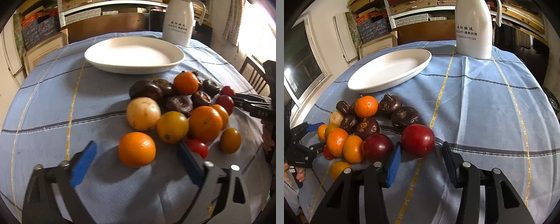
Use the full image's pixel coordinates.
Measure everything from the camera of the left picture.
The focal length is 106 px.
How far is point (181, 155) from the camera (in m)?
0.091
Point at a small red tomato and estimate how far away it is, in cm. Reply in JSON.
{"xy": [197, 148], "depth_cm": 9.3}
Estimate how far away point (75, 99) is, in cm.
16.3
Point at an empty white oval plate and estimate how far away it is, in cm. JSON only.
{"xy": [134, 54], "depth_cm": 25.8}
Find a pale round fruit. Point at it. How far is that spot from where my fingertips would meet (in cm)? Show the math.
Where the fingertips would meet: pixel (136, 141), depth ~ 13.1 cm
Pale round fruit: pixel (143, 113), depth ~ 11.4 cm
Forward = object depth - fingertip depth = 11.4 - 13.1 = -1.7 cm
Right of the fingertips ~ 0.7 cm
Down from the fingertips ~ -3.5 cm
Distance = sqrt(forward**2 + right**2 + down**2) = sqrt((-1.7)**2 + 0.7**2 + (-3.5)**2) = 4.0 cm
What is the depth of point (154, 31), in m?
0.886
